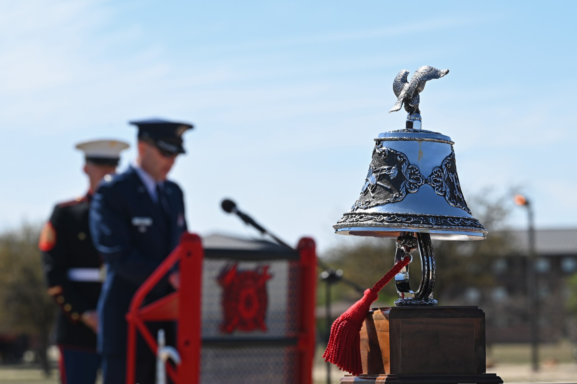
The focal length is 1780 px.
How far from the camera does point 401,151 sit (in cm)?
645

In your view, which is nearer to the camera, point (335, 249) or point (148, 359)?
point (148, 359)

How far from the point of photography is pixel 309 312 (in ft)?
38.1

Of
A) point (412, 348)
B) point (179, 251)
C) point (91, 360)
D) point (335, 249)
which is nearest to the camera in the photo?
point (412, 348)

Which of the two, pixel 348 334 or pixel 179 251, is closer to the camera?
pixel 348 334

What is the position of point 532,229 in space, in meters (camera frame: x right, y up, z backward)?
(8.49, -1.30, -61.91)

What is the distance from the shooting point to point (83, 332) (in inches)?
570

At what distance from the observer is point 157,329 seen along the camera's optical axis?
11.4m

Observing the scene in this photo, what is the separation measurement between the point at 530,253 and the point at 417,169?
62.5m

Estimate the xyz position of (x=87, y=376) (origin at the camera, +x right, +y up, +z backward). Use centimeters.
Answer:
(-161, -148, -1429)

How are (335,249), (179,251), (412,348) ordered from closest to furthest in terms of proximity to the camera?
(412,348)
(179,251)
(335,249)

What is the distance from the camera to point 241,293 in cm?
1088

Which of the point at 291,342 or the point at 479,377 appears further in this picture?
the point at 291,342

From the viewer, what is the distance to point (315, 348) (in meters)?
11.9

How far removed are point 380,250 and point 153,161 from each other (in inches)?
2375

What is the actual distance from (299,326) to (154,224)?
1289 millimetres

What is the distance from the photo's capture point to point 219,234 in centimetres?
3020

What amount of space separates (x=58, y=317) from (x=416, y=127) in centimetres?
860

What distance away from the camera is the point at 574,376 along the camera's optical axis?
92.4ft

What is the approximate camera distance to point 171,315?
35.4ft

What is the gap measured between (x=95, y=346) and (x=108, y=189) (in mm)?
2666

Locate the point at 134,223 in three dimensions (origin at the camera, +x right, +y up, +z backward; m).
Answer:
(-1.04, -0.21, -11.99)

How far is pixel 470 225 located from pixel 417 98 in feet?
1.86
